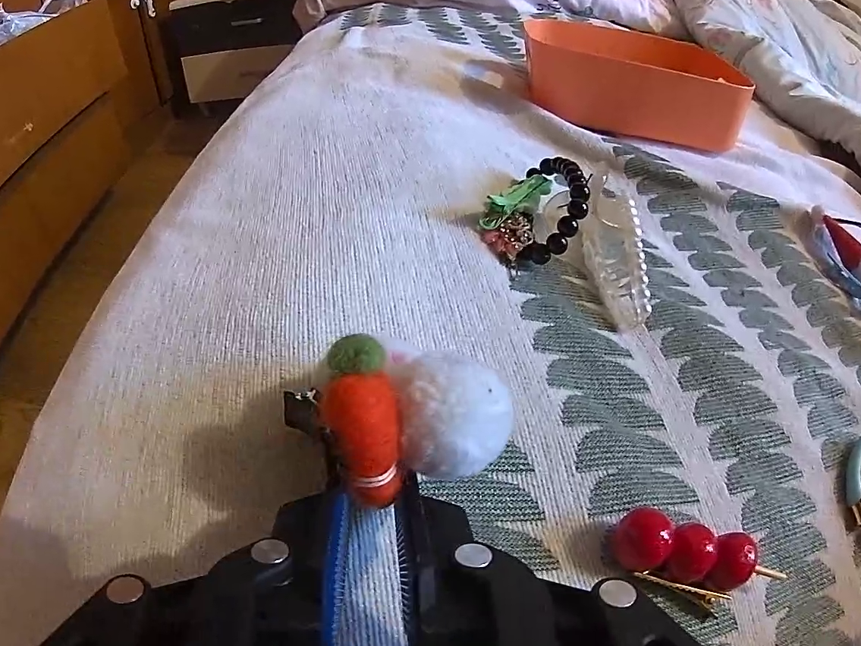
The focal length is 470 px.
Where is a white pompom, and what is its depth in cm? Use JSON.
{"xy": [454, 401], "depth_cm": 10.0}
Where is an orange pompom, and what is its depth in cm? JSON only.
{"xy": [357, 404], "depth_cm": 8.8}
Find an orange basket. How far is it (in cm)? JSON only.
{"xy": [611, 80], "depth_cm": 26.7}
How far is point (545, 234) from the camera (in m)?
0.207
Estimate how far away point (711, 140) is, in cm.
27.6
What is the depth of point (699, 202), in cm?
23.8
